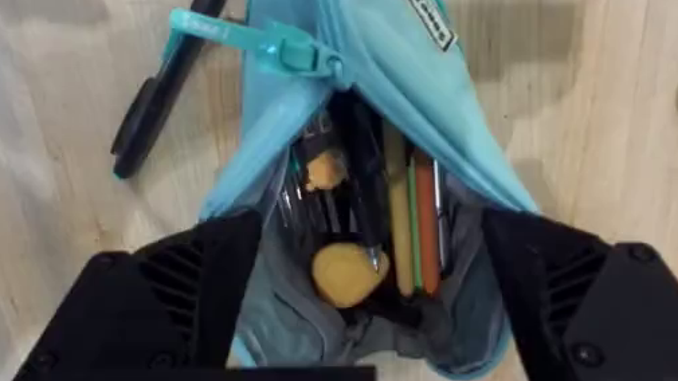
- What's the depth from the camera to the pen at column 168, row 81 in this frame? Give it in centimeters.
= 25.4
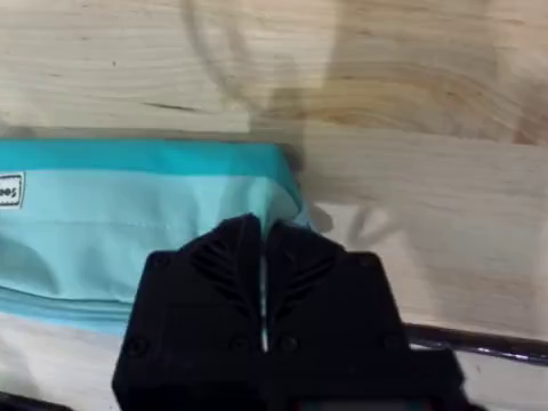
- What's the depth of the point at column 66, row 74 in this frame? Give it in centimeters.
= 23.6
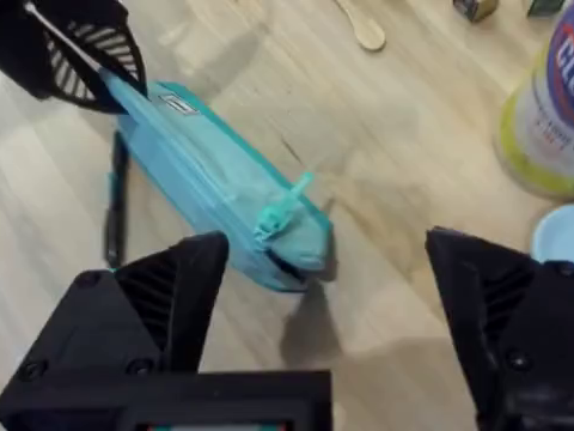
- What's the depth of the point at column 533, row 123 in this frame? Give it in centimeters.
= 28.2
